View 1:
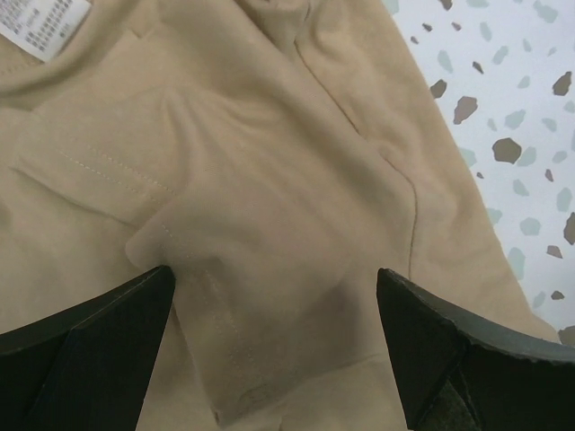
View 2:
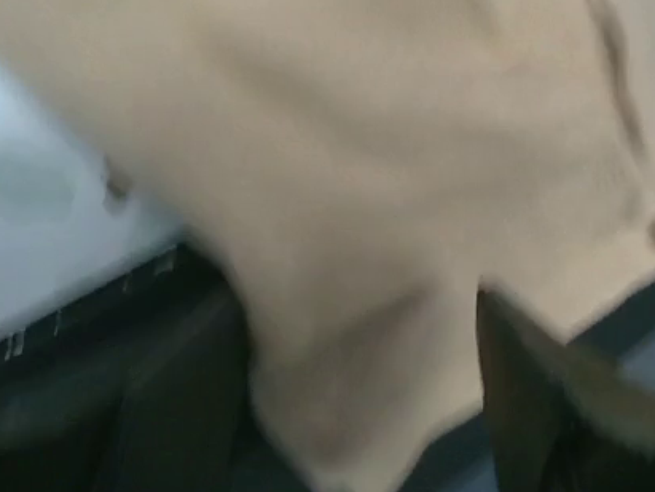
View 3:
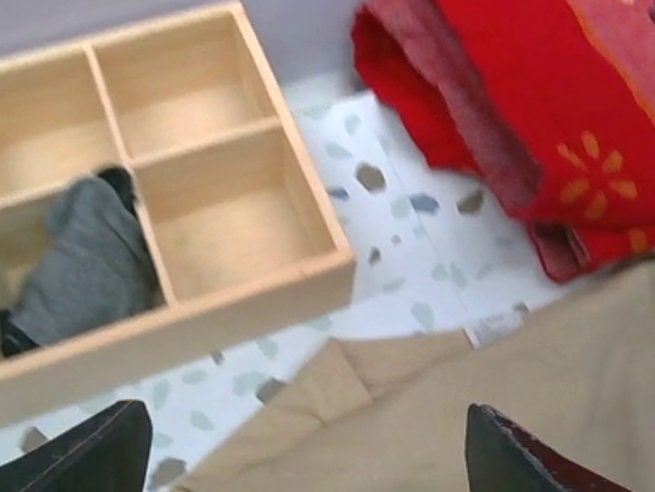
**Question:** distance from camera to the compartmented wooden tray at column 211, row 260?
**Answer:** about 13.4 in

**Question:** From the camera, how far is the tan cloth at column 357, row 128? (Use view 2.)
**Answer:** about 6.1 in

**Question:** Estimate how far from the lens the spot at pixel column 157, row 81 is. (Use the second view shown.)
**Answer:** about 5.3 in

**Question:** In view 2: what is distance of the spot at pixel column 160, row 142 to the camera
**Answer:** about 5.5 in

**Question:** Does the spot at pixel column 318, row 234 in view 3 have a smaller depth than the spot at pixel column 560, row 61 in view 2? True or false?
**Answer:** false

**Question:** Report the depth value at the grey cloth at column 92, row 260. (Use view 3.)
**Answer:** about 11.4 in

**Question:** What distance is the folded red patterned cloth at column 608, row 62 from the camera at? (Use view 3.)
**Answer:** about 13.4 in

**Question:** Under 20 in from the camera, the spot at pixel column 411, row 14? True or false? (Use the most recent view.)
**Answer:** true

